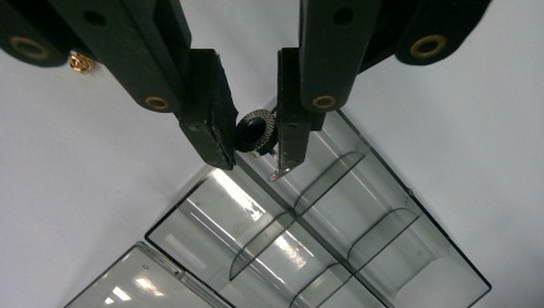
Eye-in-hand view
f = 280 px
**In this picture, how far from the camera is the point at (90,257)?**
Around 7.6 in

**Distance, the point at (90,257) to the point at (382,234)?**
Around 8.1 in

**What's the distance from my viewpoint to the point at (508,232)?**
Around 8.9 in

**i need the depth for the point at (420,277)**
Around 8.9 in

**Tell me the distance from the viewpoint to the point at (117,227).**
Around 7.5 in

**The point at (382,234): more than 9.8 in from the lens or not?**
No

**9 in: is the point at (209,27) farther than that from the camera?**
No

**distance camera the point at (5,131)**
Around 6.7 in

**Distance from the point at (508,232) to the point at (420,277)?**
Around 3.2 in

